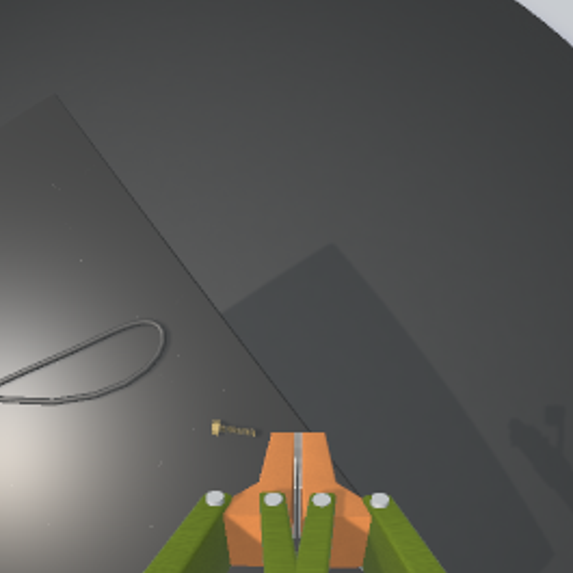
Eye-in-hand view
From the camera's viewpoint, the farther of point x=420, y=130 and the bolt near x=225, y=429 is point x=420, y=130.
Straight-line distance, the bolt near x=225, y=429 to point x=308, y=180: 1.3 metres.
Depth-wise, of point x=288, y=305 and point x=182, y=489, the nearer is point x=182, y=489.
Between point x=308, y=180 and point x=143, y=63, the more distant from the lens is point x=143, y=63.
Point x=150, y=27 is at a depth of 1.9 metres.
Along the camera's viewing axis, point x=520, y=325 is 1.4 metres out.
